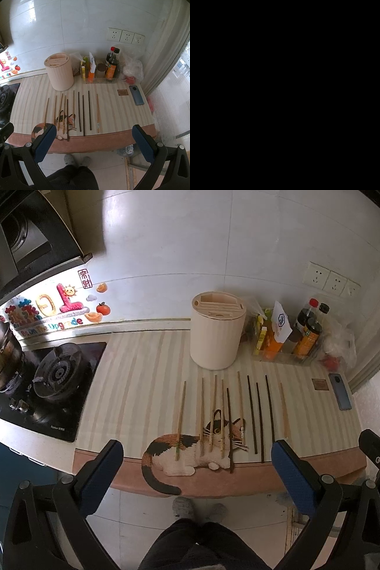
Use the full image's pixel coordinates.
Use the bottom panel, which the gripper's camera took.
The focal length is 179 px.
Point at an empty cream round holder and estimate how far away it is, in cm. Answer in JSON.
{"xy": [217, 335], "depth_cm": 42.7}
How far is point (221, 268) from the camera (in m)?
0.438
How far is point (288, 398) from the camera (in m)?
0.511
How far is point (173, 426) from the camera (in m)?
0.463
